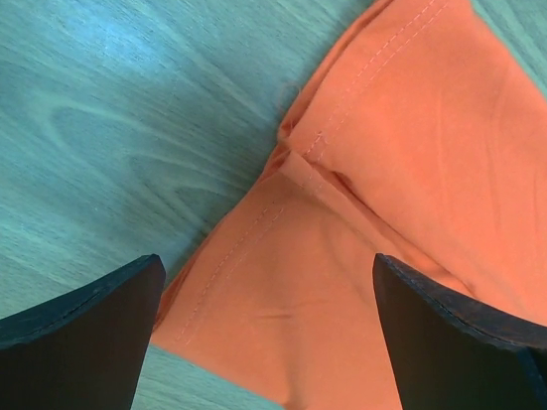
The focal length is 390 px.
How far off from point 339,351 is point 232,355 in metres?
0.061

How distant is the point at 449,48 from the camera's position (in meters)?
0.182

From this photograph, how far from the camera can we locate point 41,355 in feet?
0.250

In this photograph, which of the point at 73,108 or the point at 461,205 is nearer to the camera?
the point at 73,108

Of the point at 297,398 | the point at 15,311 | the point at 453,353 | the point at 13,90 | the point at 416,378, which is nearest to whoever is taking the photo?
the point at 453,353

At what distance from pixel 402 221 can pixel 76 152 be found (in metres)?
0.158

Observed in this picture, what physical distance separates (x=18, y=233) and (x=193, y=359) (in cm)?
10.0

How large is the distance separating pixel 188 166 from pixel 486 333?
13.5cm

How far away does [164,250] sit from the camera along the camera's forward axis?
18.1cm

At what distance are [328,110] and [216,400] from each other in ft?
0.534

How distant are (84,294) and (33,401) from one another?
0.033 m

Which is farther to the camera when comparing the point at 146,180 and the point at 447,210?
the point at 447,210

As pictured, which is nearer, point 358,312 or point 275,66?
point 275,66

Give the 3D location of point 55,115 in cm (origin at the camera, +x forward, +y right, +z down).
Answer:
(15.9, -8.8, -3.6)

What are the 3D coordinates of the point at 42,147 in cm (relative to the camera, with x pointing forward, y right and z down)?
(16.0, -9.4, -2.3)

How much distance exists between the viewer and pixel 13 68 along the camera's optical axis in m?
0.152

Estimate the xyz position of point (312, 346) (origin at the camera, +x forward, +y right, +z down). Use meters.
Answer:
(0.212, 0.022, 0.079)

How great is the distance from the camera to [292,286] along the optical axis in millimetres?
199

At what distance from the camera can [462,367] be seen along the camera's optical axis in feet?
0.255

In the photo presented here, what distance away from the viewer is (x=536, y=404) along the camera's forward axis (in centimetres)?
5.6

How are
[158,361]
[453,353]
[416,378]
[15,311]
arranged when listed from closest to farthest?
[453,353], [416,378], [15,311], [158,361]

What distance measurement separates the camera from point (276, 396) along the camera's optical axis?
21.5 centimetres

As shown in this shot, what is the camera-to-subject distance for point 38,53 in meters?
0.152
